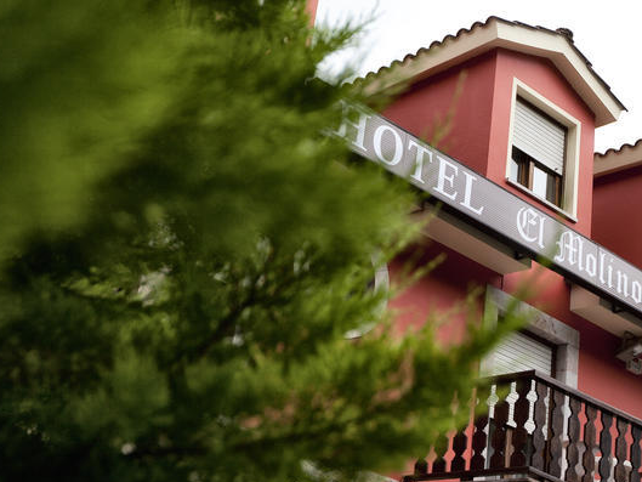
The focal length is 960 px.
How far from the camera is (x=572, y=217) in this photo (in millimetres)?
12513

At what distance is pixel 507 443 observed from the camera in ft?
29.3

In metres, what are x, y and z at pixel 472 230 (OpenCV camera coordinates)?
(1.59, -0.12, 10.09)

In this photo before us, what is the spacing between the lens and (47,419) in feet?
10.0

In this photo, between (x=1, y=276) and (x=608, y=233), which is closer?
(x=1, y=276)

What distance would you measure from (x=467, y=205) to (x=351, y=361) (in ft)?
22.9

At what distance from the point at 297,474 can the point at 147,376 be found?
606mm

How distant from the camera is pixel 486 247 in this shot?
10.7 metres

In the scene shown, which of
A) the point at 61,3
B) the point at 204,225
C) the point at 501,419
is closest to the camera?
the point at 61,3

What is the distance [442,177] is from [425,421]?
6.92m

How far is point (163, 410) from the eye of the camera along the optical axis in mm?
3009

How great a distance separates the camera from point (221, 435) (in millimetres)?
3089

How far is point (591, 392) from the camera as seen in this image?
39.9ft

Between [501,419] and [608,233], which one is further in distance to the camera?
[608,233]

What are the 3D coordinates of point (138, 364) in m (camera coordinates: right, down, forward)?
(-0.55, 0.37, 2.95)

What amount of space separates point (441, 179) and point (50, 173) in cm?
786

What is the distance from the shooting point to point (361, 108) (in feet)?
12.2

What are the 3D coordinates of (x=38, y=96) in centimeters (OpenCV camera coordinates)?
(-57, -29, 195)

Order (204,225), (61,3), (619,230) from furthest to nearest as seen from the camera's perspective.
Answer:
(619,230)
(204,225)
(61,3)

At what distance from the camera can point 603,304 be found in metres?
11.7

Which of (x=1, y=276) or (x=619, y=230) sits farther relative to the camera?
(x=619, y=230)

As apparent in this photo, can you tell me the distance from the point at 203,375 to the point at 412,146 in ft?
21.7

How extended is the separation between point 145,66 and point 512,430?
24.4 feet
